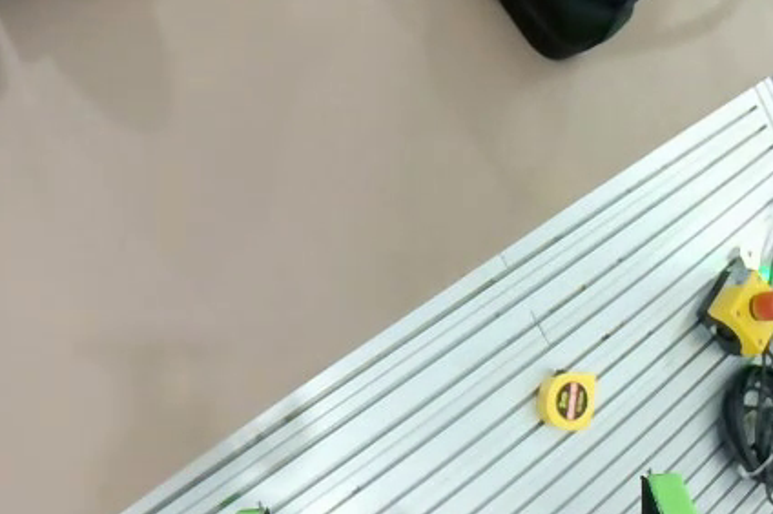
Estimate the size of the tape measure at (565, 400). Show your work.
Actual size ≈ 5.7 cm
Opposite edges: (565, 372), (565, 429)
Size in pixels = 429 - 372 = 57 px
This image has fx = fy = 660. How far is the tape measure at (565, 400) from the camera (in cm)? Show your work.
Distance = focal length · actual size / size in pixels = 660 · 5.7 / 57 = 66.0 cm
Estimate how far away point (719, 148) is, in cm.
78.4
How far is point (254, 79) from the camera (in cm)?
42.5
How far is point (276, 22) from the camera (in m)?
0.43
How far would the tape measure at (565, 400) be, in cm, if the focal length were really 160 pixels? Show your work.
Distance = focal length · actual size / size in pixels = 160 · 5.7 / 57 = 16.0 cm
